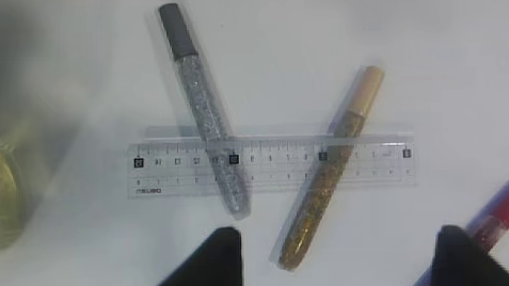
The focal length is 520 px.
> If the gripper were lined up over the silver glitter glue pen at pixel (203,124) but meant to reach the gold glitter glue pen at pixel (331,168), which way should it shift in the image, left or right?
right
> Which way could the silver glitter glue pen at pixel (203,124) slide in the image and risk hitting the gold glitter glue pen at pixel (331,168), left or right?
right
